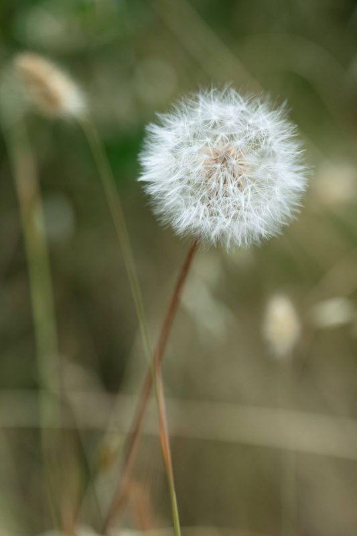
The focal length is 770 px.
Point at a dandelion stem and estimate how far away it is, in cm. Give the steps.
Location: (145, 398)
Opposite edges: (105, 532), (197, 239)
Span in pixels = √((197 − 105)² + (532 − 239)²) = 307 px
True span ≈ 8.5 cm
Distance = focal length × true span / span in pixels = 770 × 8.5 / 307 = 21.3 cm
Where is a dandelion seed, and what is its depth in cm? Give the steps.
Location: (224, 168)
Opposite edges: (145, 143), (301, 193)
Span in pixels = √((301 − 145)² + (193 − 143)²) = 164 px
True span ≈ 4.2 cm
Distance = focal length × true span / span in pixels = 770 × 4.2 / 164 = 19.7 cm
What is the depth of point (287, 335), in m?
0.24
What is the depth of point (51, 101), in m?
0.22
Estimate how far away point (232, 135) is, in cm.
20.2
